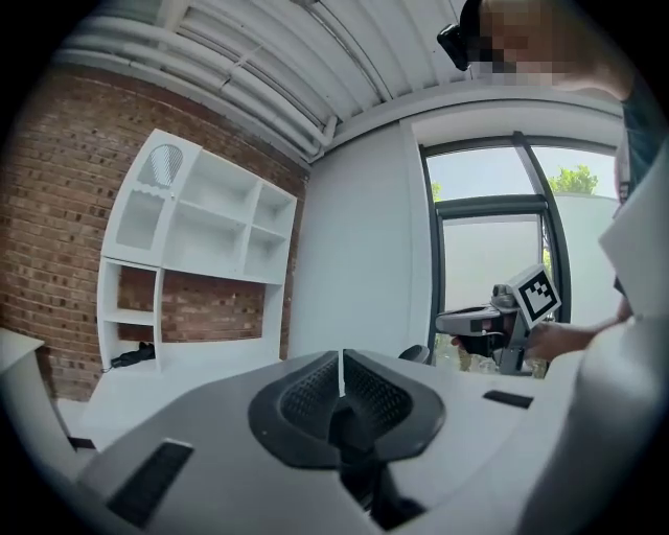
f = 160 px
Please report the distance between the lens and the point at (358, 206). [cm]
114.3cm.

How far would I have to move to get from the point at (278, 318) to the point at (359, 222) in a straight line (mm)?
885mm.

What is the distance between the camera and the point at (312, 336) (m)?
1.220m.

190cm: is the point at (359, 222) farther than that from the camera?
No.

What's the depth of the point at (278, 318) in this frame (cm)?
100.2cm.

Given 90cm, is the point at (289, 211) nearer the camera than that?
No.

